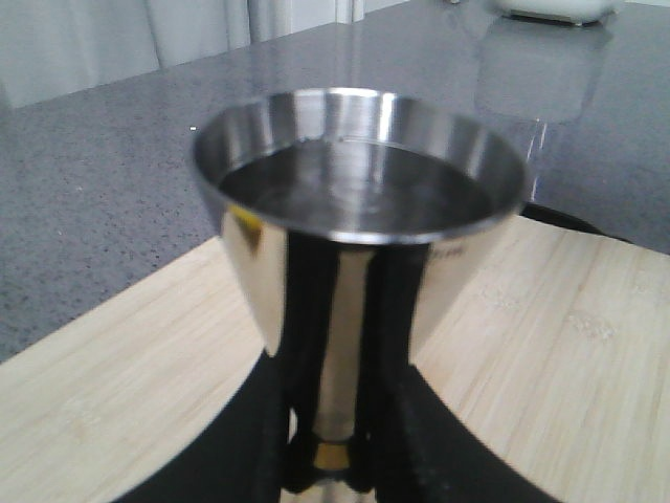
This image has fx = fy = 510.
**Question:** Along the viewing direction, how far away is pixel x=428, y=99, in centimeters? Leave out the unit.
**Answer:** 55.2

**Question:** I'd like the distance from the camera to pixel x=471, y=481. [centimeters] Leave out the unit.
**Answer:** 6.7

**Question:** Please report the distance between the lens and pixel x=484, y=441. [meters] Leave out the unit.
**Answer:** 0.186

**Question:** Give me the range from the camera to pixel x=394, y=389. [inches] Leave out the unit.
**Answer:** 3.3

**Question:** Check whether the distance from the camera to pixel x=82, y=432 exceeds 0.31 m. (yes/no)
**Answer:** No

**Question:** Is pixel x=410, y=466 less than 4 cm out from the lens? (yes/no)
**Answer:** No

